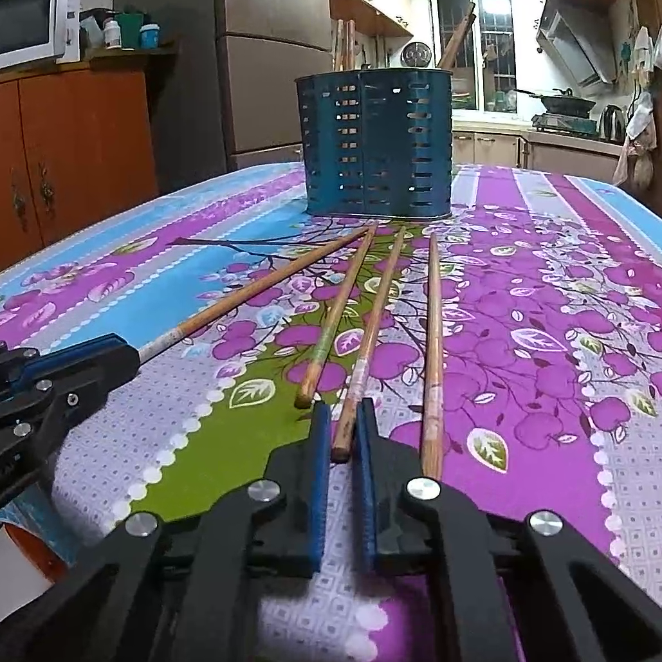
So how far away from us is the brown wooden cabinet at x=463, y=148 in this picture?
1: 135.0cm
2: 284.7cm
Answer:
2
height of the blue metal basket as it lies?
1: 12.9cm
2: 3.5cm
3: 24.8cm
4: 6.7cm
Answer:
1
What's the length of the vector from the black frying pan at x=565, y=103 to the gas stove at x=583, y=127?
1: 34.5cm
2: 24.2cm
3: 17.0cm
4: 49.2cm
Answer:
3
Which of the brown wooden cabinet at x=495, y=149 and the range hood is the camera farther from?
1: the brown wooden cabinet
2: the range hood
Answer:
1
